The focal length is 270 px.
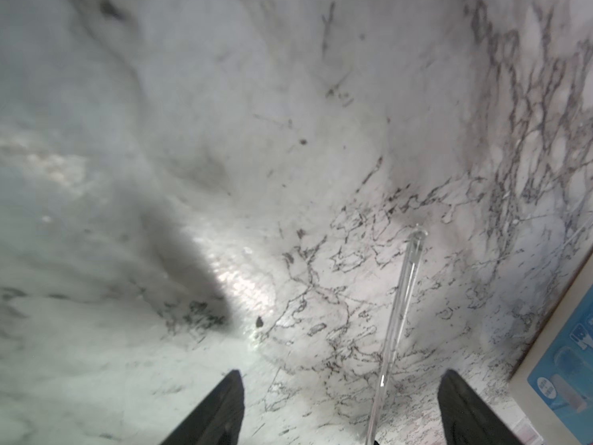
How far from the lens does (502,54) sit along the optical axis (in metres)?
0.083

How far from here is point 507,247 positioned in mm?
138

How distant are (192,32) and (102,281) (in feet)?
0.214

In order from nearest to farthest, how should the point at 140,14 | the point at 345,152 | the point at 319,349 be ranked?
1. the point at 140,14
2. the point at 345,152
3. the point at 319,349

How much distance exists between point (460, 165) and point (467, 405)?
80mm

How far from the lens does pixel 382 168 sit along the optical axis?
9.1 centimetres

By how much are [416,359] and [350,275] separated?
0.104 metres

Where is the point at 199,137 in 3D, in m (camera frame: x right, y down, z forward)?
(-0.023, -0.020, 0.073)

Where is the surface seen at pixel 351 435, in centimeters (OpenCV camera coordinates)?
(4.2, 15.1, 19.2)

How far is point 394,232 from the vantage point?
0.351 ft

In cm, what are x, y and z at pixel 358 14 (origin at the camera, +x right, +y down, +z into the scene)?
(1.6, -4.9, 6.8)

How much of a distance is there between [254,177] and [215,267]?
0.031m

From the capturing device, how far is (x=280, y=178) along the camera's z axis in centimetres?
8.3

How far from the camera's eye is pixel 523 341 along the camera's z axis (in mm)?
222

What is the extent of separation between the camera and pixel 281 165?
3.22 inches

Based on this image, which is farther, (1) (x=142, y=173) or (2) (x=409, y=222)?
(2) (x=409, y=222)

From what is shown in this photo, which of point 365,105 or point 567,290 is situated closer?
point 365,105

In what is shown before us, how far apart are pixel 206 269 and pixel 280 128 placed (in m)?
0.048

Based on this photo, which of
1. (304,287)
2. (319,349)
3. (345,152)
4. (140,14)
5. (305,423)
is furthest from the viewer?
(305,423)

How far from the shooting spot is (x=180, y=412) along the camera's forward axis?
4.72 inches

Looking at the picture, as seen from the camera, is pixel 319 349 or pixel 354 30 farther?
pixel 319 349

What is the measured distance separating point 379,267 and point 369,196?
0.035 m

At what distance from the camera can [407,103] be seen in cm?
8.3
